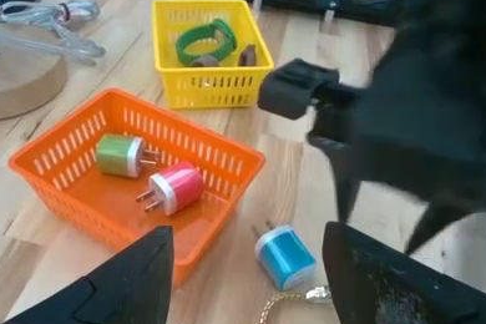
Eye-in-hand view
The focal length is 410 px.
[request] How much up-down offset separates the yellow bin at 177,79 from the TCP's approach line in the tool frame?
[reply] 4 mm up
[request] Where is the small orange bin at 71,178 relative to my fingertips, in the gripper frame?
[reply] 132 mm to the left, 66 mm down, 216 mm forward
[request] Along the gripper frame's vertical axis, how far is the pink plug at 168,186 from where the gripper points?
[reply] 62 mm down
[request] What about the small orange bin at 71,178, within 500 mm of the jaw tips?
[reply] yes
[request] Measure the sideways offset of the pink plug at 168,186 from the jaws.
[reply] 48 mm to the left
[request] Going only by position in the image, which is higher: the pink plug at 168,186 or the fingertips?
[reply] the pink plug at 168,186
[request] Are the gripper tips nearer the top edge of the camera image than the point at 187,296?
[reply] yes
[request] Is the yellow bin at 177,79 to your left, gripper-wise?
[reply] yes
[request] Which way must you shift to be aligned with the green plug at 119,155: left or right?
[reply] left
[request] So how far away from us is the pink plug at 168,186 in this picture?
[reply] 308 mm
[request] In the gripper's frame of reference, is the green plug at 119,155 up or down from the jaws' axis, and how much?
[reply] 47 mm down
